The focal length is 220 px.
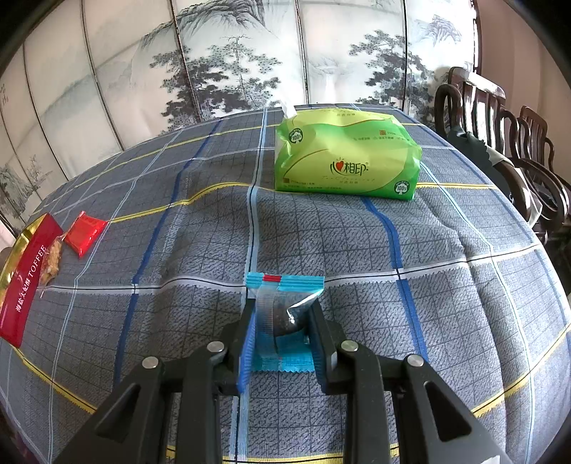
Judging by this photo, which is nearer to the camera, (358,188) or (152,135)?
(358,188)

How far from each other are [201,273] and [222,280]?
18mm

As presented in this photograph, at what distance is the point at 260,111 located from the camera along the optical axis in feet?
1.39

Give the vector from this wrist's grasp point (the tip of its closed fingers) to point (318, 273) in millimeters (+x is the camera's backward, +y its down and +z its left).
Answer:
(-13, -19, -24)

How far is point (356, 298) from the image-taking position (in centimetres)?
12.6

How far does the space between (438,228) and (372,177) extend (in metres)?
0.07

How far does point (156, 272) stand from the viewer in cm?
15.9

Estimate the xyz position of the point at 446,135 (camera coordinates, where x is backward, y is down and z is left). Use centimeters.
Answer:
(-79.7, -58.8, -87.0)

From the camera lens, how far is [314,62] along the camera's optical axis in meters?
0.69

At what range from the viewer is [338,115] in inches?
6.58

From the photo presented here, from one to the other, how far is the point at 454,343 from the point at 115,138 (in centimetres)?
134.8

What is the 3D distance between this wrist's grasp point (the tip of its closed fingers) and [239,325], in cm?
4.2

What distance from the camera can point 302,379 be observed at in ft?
0.33

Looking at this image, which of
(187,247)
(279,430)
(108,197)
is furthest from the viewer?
(108,197)

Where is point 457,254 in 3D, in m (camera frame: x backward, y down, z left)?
(-0.128, 0.006, -0.135)

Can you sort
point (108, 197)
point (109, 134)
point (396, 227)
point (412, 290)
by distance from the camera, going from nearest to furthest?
point (412, 290), point (396, 227), point (108, 197), point (109, 134)

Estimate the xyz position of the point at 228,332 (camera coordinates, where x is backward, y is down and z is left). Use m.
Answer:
(-0.089, 0.037, 0.023)

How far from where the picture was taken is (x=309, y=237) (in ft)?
0.49

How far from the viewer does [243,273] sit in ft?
0.48

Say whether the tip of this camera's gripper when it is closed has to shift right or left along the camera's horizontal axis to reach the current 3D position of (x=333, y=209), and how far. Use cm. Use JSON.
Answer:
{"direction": "right", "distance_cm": 3.9}

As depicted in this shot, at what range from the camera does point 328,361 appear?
0.232 ft

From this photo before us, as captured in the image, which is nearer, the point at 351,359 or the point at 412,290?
the point at 351,359

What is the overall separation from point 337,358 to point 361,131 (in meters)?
0.17

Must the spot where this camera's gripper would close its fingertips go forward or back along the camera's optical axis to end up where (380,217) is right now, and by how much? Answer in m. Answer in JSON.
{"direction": "forward", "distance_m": 0.023}

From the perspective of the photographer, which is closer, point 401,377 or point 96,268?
point 401,377

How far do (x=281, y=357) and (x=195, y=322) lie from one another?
56mm

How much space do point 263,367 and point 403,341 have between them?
0.08 metres
